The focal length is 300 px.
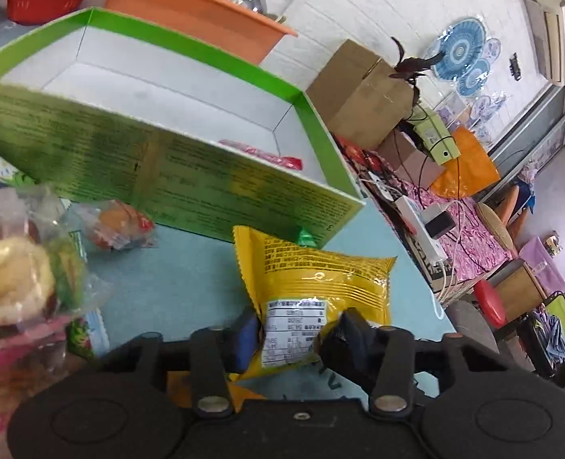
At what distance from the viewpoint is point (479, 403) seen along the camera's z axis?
0.159ft

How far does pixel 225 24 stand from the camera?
0.336 meters

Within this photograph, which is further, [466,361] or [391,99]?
[391,99]

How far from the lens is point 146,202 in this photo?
16.2cm

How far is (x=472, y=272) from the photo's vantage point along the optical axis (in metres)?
0.806

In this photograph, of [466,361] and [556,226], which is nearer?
[466,361]

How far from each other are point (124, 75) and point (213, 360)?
325 mm

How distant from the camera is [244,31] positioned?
35.7cm

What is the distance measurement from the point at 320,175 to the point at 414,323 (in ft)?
0.545

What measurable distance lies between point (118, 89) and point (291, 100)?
0.648 feet

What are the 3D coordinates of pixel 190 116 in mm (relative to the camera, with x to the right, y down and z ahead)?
(-96, -117, 285)

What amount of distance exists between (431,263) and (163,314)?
1.985 ft

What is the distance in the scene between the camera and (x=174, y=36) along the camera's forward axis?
254 millimetres

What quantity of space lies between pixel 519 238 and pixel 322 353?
3441 mm

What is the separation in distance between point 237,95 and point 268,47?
16.0 cm

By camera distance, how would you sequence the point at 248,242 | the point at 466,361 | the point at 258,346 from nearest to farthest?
the point at 466,361, the point at 258,346, the point at 248,242

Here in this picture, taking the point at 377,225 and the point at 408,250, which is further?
the point at 408,250

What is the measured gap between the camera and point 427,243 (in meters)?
0.620

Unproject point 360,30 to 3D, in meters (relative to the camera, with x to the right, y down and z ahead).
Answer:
(0.204, -0.555, 0.679)

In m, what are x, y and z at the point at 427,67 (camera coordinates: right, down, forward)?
(0.389, -0.454, 0.668)

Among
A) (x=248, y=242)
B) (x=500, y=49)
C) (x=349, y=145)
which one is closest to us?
(x=248, y=242)

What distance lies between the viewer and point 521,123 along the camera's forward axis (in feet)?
4.846

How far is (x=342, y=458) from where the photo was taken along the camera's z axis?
1.66 inches
